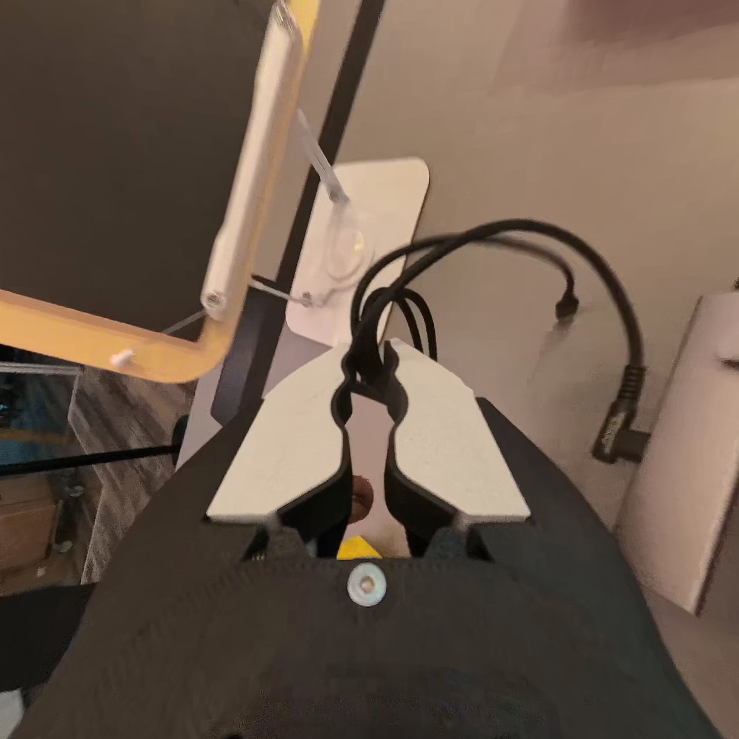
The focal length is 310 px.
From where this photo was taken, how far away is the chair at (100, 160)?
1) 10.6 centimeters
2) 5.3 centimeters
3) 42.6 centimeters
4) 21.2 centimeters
4) 21.2 centimeters
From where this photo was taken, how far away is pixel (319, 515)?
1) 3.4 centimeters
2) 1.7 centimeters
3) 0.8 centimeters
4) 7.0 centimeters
4) 7.0 centimeters
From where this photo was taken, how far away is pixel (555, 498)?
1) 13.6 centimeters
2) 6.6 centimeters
2) 6.6 centimeters
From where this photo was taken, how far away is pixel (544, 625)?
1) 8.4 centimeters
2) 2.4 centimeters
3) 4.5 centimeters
3) 4.5 centimeters
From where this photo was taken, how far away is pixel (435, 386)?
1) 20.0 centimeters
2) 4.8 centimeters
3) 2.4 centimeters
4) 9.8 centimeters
4) 9.8 centimeters
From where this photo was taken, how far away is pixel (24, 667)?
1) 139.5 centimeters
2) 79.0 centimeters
2) 79.0 centimeters
